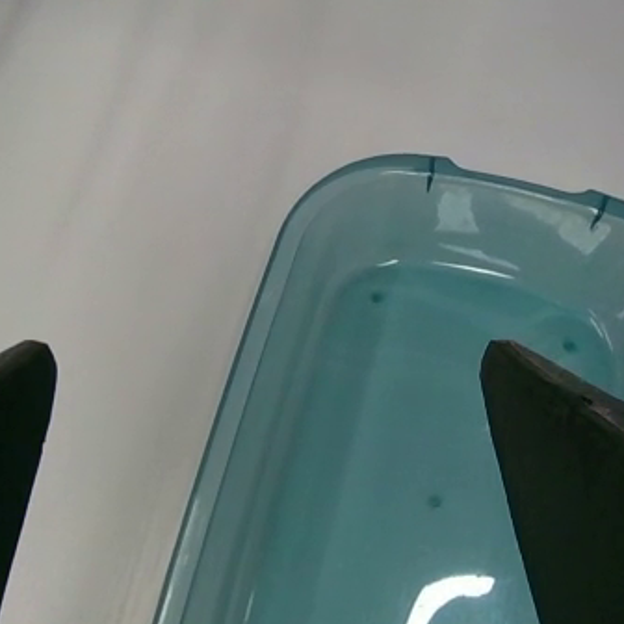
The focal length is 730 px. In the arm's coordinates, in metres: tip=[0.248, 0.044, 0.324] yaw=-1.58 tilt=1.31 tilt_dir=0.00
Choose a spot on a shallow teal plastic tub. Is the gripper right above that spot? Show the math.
Shallow teal plastic tub: pixel (348, 565)
Where the gripper would land: (297, 514)
Gap right in the image ≈ 0.029 m
Gap up in the image ≈ -0.029 m
Image right, in the arm's axes = (cos(yaw), sin(yaw)) = (cos(-1.58), sin(-1.58)) = (-0.009, -1.000)
Image up, in the arm's axes = (-sin(yaw), cos(yaw)) = (1.000, -0.009)
Move = gap right · image right + gap up · image up = 0.029 · (-0.009, -1.000) + (-0.029) · (1.000, -0.009) = (-0.029, -0.029) m
Goal = tip + move = (0.248, 0.044) + (-0.029, -0.029) = (0.219, 0.015) m
Distance to move = √((-0.029)² + (-0.029)²) = 0.041 m
Lined up (within 0.02 m)? 0.041 ≥ 0.02, so no
